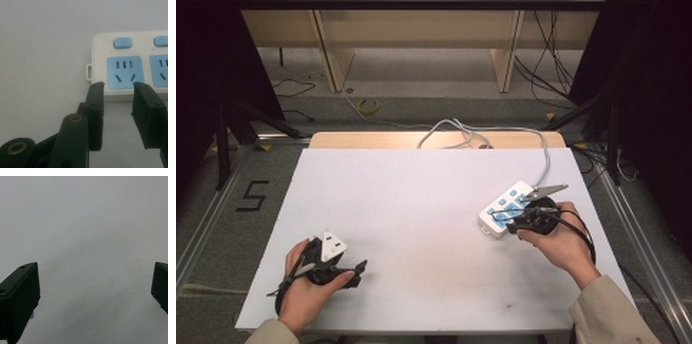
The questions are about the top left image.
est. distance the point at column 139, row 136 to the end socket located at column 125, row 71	6.8 centimeters
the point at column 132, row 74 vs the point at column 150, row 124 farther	The point at column 132, row 74
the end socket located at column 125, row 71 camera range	14.3 centimeters
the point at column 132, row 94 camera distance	13.8 centimeters
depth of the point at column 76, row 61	18.9 centimeters
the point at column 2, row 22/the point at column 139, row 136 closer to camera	The point at column 139, row 136
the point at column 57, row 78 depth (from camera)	18.5 centimeters
